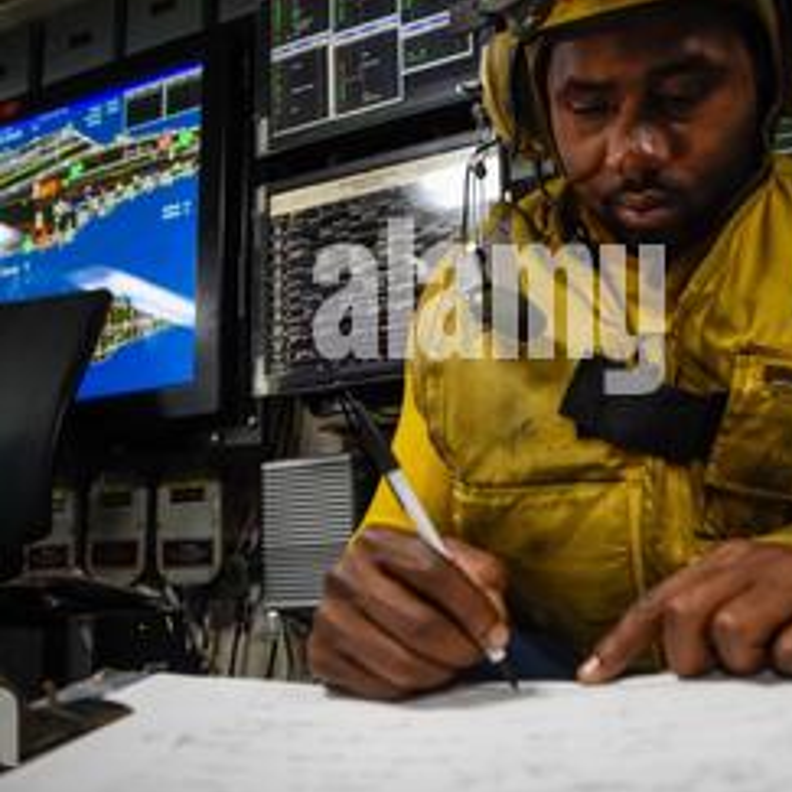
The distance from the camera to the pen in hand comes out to 46.4 cm.
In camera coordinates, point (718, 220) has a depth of 61.8 cm.
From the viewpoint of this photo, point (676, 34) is 58.4 cm away.
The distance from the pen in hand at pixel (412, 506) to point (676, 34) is 32.8 cm.
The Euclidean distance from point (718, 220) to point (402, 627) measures 33.4 cm.
